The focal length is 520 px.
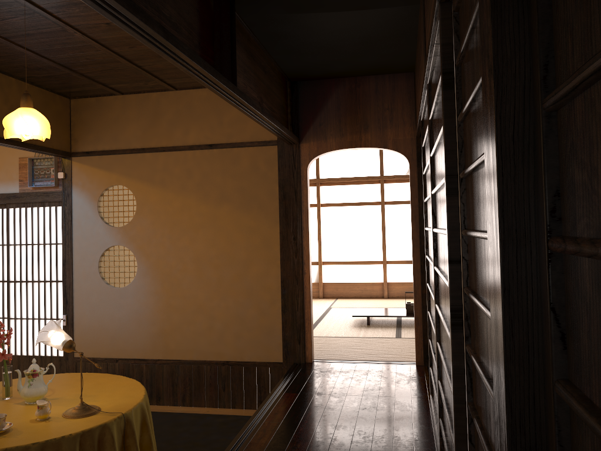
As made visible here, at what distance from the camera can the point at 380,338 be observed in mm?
5699

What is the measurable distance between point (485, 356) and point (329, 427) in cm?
203

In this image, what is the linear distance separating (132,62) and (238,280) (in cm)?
212

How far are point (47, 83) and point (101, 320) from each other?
7.55 ft

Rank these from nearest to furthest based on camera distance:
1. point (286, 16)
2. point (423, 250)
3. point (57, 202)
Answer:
point (286, 16) < point (423, 250) < point (57, 202)

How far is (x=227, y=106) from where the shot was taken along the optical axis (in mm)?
4927

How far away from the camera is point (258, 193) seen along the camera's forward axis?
487cm

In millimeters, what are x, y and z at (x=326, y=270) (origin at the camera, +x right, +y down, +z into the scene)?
(660, 1112, 13038)

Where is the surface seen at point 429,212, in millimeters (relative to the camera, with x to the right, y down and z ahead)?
(826, -83, 3343)

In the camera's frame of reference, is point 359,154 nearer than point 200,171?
No

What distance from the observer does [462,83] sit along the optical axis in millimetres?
1735

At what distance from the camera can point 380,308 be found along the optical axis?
6988mm

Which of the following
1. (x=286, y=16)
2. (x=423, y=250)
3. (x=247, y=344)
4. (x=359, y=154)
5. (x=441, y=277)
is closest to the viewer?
(x=441, y=277)

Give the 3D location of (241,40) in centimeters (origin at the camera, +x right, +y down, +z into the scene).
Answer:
(-39, -122, 342)

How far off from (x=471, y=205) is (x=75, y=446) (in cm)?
220

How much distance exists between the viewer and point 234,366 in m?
4.91

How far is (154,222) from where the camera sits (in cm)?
507

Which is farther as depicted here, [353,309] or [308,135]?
[353,309]

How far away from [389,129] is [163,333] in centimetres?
287

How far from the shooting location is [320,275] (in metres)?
8.98

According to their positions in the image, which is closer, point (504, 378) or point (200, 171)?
point (504, 378)

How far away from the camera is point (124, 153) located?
202 inches

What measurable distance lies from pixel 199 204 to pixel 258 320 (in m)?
1.22
